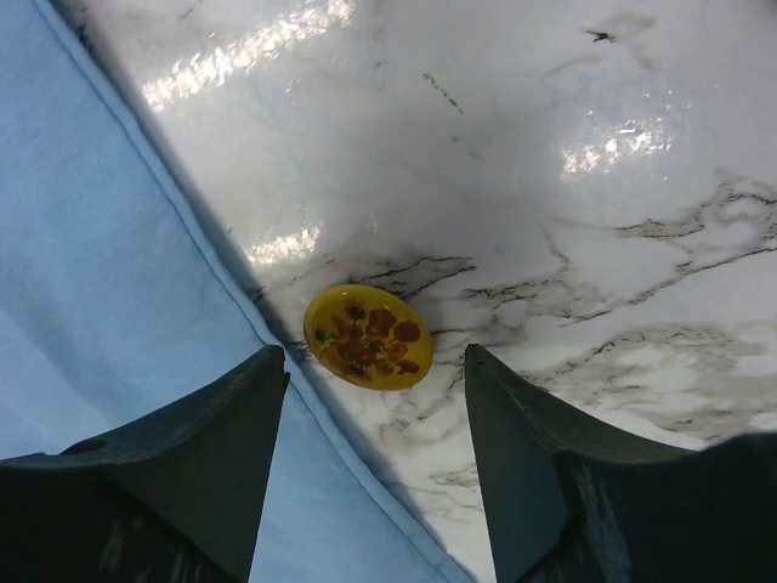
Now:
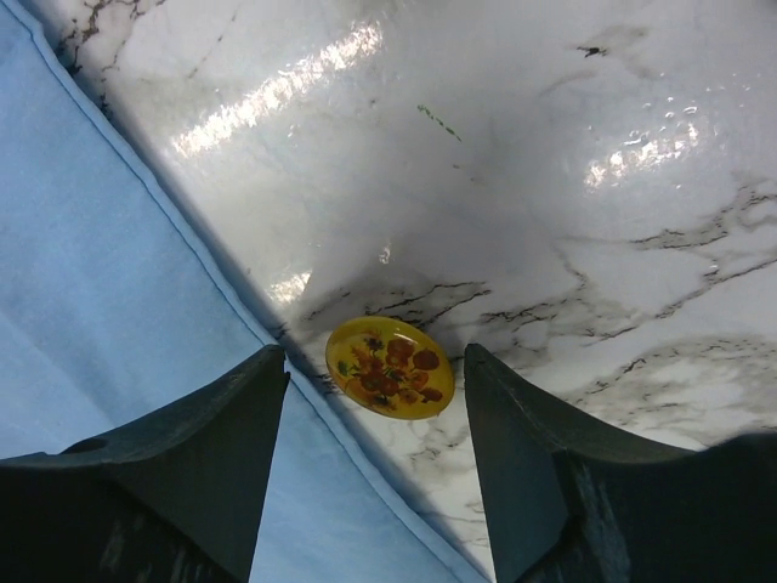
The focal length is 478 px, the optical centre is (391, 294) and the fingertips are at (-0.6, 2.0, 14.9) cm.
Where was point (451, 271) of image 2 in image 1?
[440, 245]
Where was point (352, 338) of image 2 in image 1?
[333, 306]
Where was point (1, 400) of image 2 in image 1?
out of view
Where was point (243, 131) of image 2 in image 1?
[237, 82]
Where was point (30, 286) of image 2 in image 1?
out of view
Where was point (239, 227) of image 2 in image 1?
[224, 183]
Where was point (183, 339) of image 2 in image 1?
[154, 297]
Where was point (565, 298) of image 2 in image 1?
[546, 279]
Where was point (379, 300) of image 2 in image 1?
[363, 269]
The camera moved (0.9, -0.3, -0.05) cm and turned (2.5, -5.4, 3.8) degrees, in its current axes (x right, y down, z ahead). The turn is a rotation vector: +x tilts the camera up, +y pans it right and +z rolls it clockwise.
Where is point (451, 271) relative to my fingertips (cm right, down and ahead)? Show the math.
In image 1: (440, 245)
Lens distortion: small
Without the rotation = (440, 245) rotated by (-2.5, 5.4, -3.8) degrees = (483, 261)
Shift in x = 483 − 451 = 32 px
Pixels from centre = 483 − 391 = 92 px
Depth = (focal length × move right − pixels from centre × move ahead) ÷ shift = (478 × 0.9 − 92 × (-0.05)) ÷ 32 = (430.2 − (-4.6)) ÷ 32 = 434.8 ÷ 32 = 13.6 cm
Right of the camera = (x − centre x) × depth ÷ focal length = (451 − 391) × 13.6 ÷ 478 = 1.7 cm
Down from the camera = (y − centre y) × depth ÷ focal length = (271 − 294) × 13.6 ÷ 478 = -0.7 cm
Offset = (right, down, depth) − fingertips = (1.7, -0.7, 13.6) − (-0.6, 2.0, 14.9) = (2.3, -2.7, -1.3) cm
Between the fingers? no
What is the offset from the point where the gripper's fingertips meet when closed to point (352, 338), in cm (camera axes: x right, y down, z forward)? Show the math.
In image 1: (333, 306)
Lens distortion: small
Without the rotation = (333, 306) rotated by (-2.5, 5.4, -3.8) degrees = (380, 329)
Shift in x = 380 − 352 = 28 px
Pixels from centre = 380 − 391 = -11 px
Depth = (focal length × move right − pixels from centre × move ahead) ÷ shift = (478 × 0.9 − (-11) × (-0.05)) ÷ 28 = (430.2 − 0.55) ÷ 28 = 429.65 ÷ 28 = 15.3 cm
Right of the camera = (x − centre x) × depth ÷ focal length = (352 − 391) × 15.3 ÷ 478 = -1.2 cm
Down from the camera = (y − centre y) × depth ÷ focal length = (338 − 294) × 15.3 ÷ 478 = 1.4 cm
Offset = (right, down, depth) − fingertips = (-1.2, 1.4, 15.3) − (-0.6, 2.0, 14.9) = (-0.6, -0.6, 0.4) cm
Between the fingers? maybe
